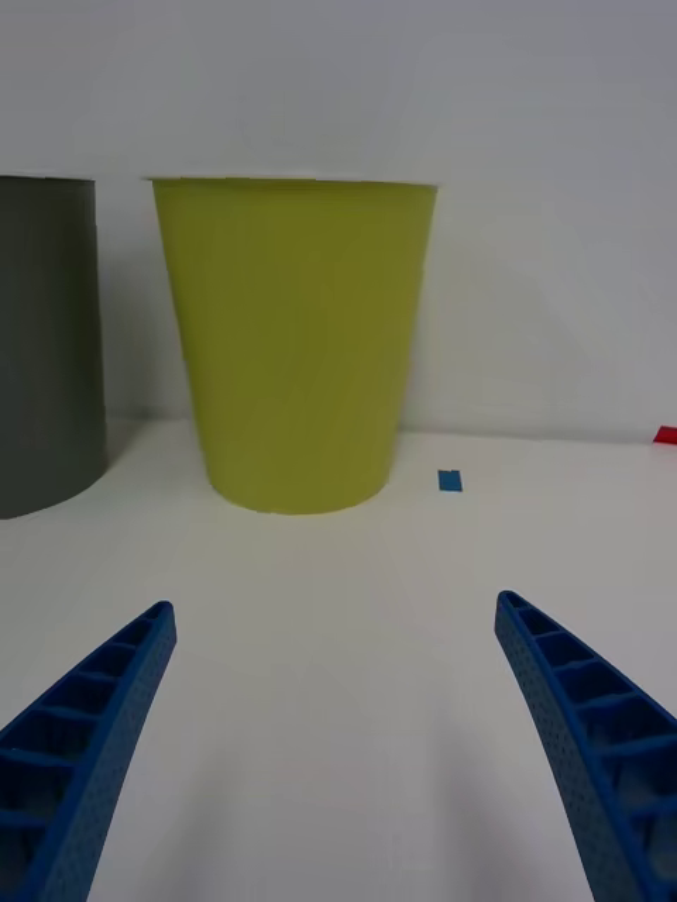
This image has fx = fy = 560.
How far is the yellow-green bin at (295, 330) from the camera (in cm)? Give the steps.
Actual span ≈ 22.5 cm
Opposite edges: (288, 512), (294, 179)
Span in pixels = sqrt((294 - 288)^2 + (512 - 179)^2) = 333 px
Depth = focal length * actual span / span in pixels = 560 * 22.5 / 333 = 37.8 cm
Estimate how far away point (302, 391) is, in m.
0.37
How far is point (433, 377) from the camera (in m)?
0.54
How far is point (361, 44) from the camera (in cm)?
41.9
